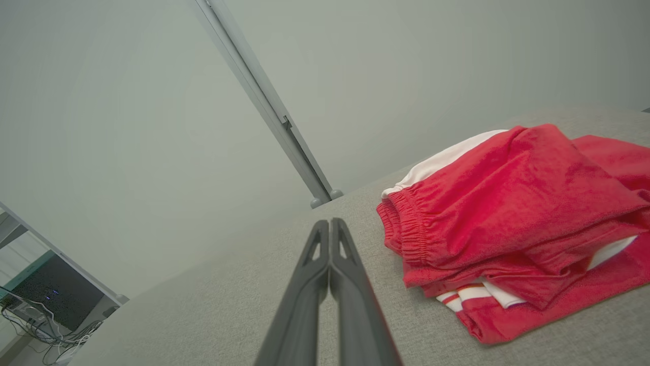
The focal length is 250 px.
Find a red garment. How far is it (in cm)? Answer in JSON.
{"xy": [509, 219], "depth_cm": 16.3}
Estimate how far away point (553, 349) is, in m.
0.146
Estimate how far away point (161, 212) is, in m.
0.843
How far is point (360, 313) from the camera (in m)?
0.063
